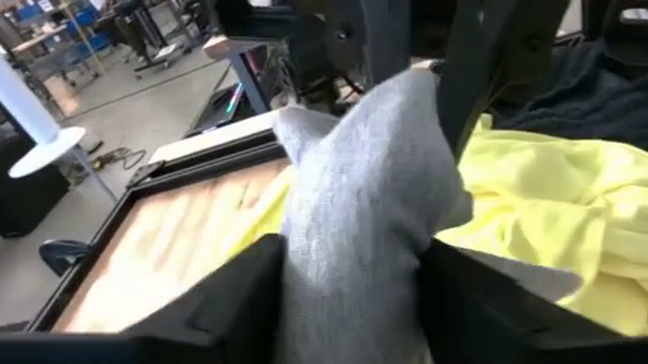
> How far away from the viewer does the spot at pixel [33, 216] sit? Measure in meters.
3.05 m
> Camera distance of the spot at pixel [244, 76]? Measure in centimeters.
173 cm
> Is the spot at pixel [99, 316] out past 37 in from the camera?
No
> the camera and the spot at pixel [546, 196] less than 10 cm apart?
No
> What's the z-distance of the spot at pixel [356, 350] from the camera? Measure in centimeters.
9 cm
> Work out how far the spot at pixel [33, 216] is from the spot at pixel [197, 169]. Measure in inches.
123 in
